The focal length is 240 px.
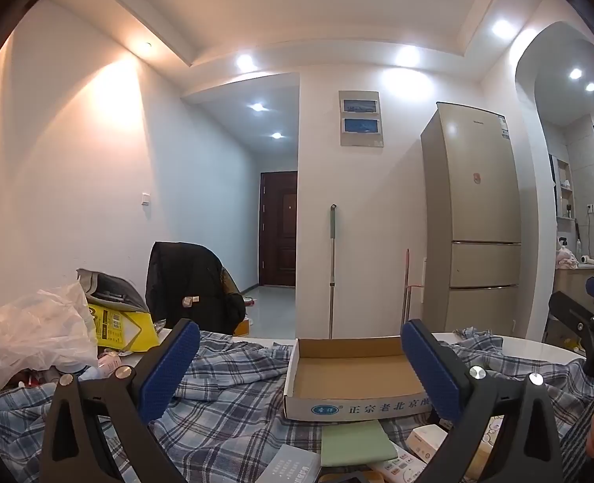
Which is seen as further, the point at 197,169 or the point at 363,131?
the point at 197,169

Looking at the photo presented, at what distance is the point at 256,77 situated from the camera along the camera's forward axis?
6.040ft

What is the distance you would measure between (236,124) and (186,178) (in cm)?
119.7

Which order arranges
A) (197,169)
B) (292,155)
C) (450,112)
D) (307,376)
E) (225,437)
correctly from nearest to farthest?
(225,437) < (307,376) < (450,112) < (197,169) < (292,155)

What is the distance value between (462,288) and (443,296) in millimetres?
142

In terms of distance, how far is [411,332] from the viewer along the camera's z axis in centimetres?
9.6

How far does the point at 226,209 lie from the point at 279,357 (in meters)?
3.126

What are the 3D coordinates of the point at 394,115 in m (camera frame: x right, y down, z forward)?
(0.760, -0.996, 1.604)

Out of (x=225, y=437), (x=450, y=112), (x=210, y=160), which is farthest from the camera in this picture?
(x=210, y=160)

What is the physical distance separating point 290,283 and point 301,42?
150.44 inches

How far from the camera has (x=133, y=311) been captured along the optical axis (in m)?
0.493

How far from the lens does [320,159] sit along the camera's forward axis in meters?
1.727

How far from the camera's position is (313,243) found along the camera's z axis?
1.734 m

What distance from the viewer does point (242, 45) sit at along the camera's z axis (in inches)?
58.92

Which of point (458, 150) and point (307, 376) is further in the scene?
point (458, 150)

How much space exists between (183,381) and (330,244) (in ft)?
4.909

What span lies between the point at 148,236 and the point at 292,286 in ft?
9.759

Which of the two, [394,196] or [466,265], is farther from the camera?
[394,196]

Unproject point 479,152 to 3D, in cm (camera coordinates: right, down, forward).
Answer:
(104.0, -52.1, 103.0)

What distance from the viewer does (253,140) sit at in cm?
362.6

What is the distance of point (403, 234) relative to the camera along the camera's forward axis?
5.268ft

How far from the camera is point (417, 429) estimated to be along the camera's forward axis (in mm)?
177

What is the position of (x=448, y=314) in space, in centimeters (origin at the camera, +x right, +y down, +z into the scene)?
(83.2, 39.3, 109.5)
